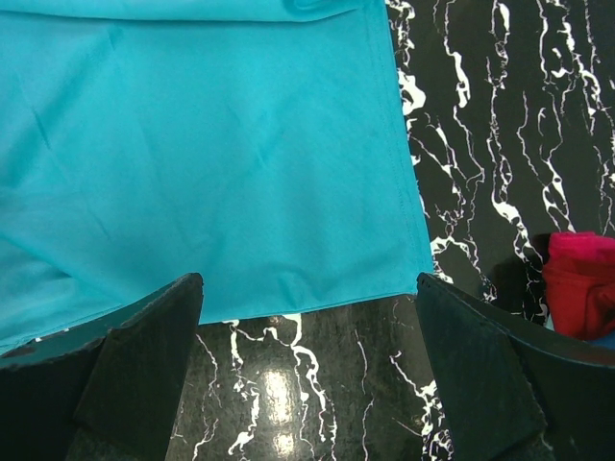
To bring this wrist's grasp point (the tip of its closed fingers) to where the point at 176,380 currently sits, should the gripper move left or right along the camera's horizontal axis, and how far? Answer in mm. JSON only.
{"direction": "left", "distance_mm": 42}

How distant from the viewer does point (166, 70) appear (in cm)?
29.5

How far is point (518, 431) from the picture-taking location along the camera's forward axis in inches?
3.00

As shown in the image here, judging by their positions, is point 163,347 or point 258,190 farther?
point 258,190

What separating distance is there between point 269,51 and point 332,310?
0.222m

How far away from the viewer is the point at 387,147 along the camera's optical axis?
325 mm

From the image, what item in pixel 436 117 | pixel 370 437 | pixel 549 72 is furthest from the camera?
pixel 549 72

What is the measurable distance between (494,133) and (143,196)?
312 millimetres

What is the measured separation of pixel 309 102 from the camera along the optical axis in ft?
1.035

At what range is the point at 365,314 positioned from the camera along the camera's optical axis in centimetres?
31.7

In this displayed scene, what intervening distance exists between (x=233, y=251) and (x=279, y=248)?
0.036 m

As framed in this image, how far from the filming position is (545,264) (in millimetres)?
351

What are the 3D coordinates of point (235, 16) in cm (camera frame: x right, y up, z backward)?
(-5.8, 16.9, -28.9)

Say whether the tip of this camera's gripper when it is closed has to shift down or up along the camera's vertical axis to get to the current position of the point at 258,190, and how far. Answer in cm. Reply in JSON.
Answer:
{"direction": "up", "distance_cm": 5.5}

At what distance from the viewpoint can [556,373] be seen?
6.4cm

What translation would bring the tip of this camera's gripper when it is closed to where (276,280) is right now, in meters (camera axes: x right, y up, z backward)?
(-0.026, -0.017, -0.145)

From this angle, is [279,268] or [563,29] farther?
[563,29]

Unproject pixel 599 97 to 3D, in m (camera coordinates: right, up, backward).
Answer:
(0.288, 0.138, -0.373)

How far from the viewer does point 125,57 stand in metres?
0.289

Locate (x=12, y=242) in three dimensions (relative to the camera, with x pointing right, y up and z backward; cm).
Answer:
(-20.6, -0.5, -25.6)

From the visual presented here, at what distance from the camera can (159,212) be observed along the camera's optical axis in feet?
0.936

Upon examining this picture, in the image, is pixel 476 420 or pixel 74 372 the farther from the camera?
pixel 476 420

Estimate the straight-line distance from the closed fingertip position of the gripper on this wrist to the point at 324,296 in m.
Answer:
0.154

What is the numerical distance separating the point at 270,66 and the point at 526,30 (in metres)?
0.255

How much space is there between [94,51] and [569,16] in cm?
43.8

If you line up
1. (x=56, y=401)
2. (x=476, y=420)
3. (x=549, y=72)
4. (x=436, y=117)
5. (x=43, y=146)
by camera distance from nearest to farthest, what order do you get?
1. (x=56, y=401)
2. (x=476, y=420)
3. (x=43, y=146)
4. (x=436, y=117)
5. (x=549, y=72)

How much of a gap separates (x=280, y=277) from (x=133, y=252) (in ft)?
0.360
